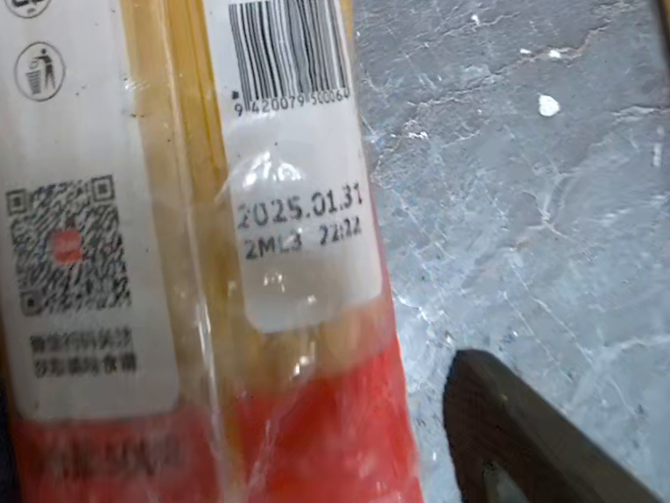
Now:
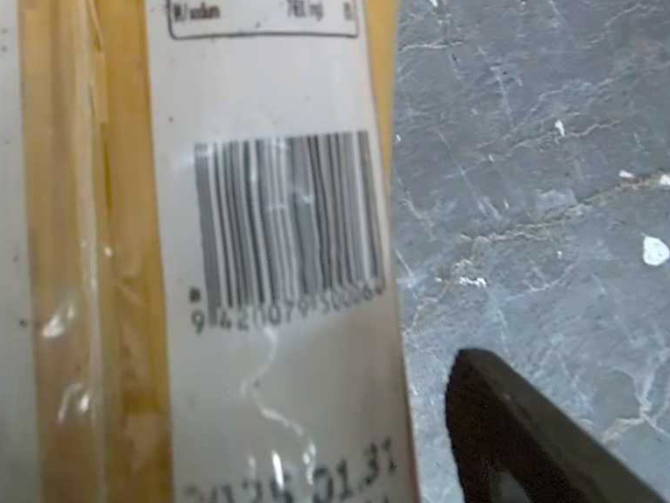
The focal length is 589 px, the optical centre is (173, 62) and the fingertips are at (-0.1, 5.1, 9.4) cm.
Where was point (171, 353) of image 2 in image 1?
[224, 130]
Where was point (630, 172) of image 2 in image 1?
[528, 49]
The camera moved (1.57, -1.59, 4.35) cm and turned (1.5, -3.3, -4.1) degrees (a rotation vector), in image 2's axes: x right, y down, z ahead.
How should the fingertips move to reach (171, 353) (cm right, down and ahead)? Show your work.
Match in image 1: (224, 130)
Lens distortion: small
With the camera's turn undone = (224, 130) rotated by (-1.5, 3.3, 4.1) degrees = (253, 151)
Parallax in y = 151 - 353 = -202 px
Pixels from centre = 151 - 62 = 89 px
Depth = (focal length * move down - pixels from centre * move ahead) / parallax = (589 * (-1.59) - 89 * 4.35) / (-202) = (-936.51 - 387.15) / (-202) = -1323.66 / (-202) = 6.6 cm
Right of the camera ≈ 0.0 cm
Down from the camera ≈ 3.0 cm
Offset = (right, down, depth) - fingertips = (0.0, 3.0, 6.6) - (-0.1, 5.1, 9.4) = (0.1, -2.1, -2.8) cm
Between the fingers? no
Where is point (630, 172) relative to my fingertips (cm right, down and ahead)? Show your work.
Match in image 1: (528, 49)
Lens distortion: small, but non-square pixels can throw off triangulation
Estimated depth ≈ 14.9 cm
Right of the camera ≈ 11.6 cm
Down from the camera ≈ 2.6 cm
Offset = (right, down, depth) - fingertips = (11.6, 2.6, 14.9) - (-0.1, 5.1, 9.4) = (11.7, -2.5, 5.5) cm
Between the fingers? no
